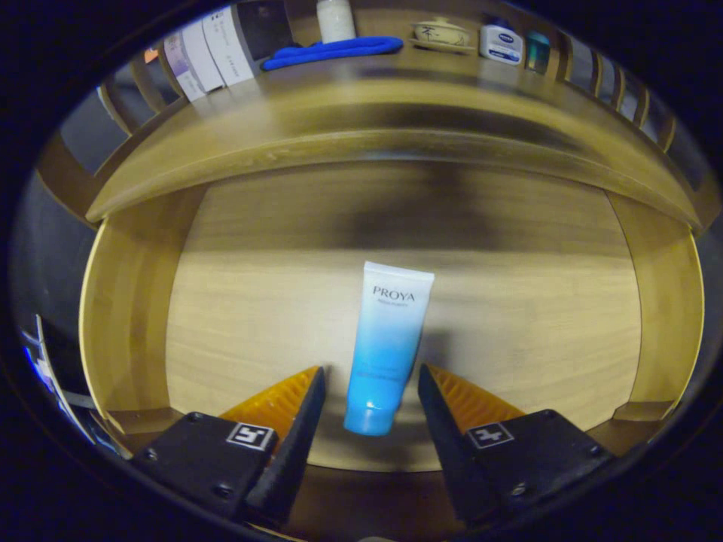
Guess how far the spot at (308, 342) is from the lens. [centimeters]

~16.2 cm.

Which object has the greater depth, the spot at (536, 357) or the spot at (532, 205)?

The spot at (532, 205).

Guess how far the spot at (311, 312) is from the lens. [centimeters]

~17.1 cm.

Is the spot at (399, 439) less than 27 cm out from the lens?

Yes.

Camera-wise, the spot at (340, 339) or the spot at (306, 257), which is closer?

The spot at (340, 339).

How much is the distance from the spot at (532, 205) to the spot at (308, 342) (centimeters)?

~24.0 cm.

